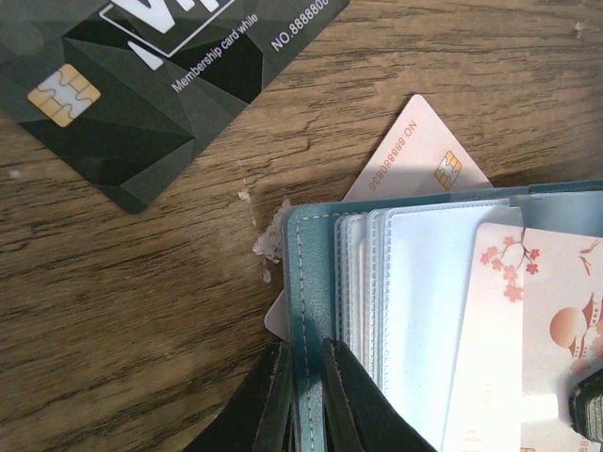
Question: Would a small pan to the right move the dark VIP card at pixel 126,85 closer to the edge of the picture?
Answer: yes

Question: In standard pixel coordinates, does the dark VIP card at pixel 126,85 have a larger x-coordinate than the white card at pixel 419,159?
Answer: no

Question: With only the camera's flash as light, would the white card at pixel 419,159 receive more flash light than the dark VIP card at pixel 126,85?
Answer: no

